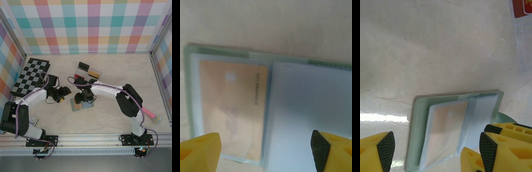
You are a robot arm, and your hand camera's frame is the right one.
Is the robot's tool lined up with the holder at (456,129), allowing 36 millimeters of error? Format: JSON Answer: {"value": false}
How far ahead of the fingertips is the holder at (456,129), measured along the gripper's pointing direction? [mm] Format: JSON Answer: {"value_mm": 76}
